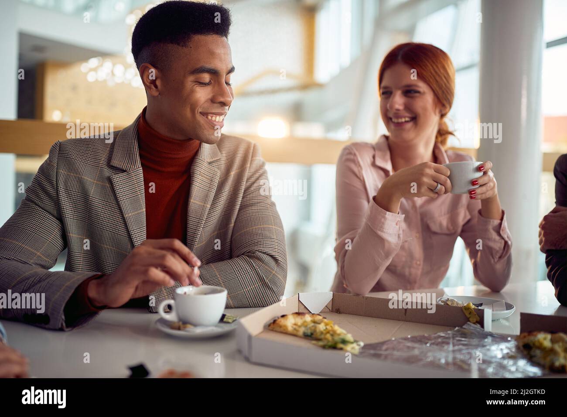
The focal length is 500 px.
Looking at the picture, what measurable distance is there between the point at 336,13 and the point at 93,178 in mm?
5001

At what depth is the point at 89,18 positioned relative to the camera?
3562mm

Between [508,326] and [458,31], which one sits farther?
[458,31]

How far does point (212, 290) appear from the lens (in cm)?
94

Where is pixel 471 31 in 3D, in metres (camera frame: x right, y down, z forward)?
(1.31, -1.23, 3.49)

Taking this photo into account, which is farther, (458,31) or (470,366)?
(458,31)

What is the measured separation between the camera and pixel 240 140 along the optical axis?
61.8 inches

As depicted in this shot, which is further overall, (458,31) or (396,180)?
(458,31)

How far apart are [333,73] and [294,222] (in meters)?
2.31

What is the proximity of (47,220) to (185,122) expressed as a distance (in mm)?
439

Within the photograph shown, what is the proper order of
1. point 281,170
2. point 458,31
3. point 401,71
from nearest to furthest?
point 401,71
point 458,31
point 281,170

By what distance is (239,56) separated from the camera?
5.09m

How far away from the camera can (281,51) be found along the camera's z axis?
5.78 m

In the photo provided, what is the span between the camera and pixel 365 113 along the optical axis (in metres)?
3.78

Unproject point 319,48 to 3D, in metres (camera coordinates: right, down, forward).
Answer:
(0.44, -1.94, 6.10)

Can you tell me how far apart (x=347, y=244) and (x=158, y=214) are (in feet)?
1.90

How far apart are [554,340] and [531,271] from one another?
66.8 inches

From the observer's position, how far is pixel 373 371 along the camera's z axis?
0.70m

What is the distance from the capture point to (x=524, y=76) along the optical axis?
223 cm

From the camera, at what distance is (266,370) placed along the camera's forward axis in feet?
2.44

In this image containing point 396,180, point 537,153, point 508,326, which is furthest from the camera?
point 537,153

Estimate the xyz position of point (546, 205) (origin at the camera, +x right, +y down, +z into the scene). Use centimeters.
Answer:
(168, -2, 322)

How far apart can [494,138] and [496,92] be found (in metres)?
0.21
